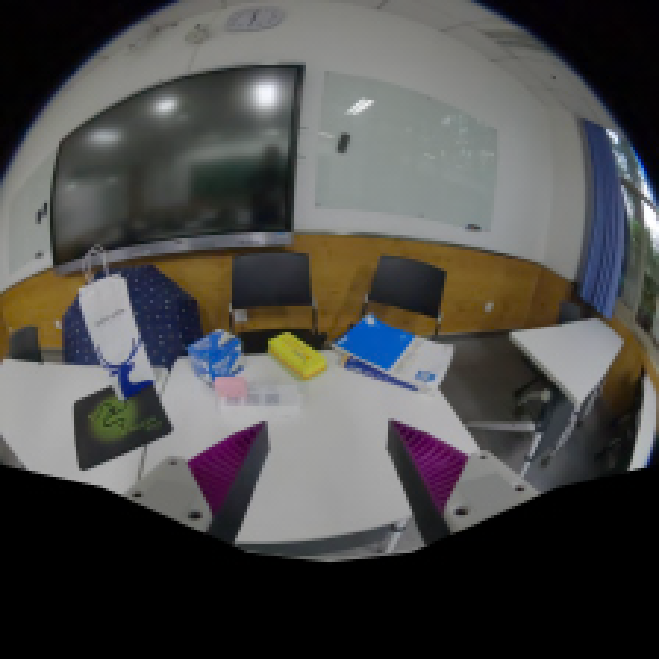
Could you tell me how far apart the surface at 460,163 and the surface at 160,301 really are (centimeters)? 213.9 centimeters
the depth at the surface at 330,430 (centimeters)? 50.5 centimeters
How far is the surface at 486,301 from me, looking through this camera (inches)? 86.9 inches
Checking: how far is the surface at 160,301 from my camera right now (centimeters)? 109.8 centimeters
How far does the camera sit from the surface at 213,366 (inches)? 21.2 inches
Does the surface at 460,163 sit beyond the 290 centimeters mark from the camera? No
